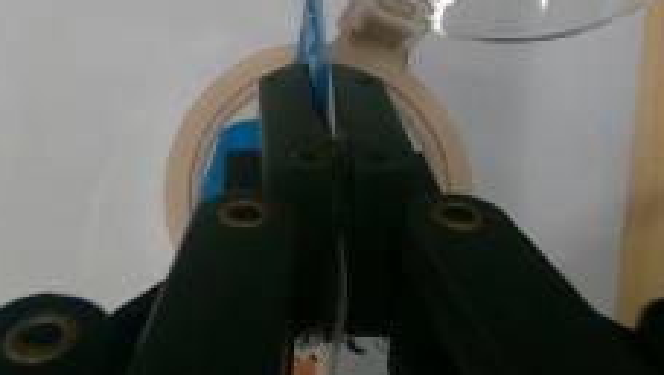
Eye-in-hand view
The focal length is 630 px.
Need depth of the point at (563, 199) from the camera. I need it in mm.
That's 276 mm.
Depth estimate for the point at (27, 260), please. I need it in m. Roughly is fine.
Around 0.24 m.
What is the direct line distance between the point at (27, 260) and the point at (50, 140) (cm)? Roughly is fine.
About 5 cm.
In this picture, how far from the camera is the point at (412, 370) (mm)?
It's 83 mm away.
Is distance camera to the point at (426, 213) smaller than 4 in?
yes
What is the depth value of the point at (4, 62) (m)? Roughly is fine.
It's about 0.24 m away.
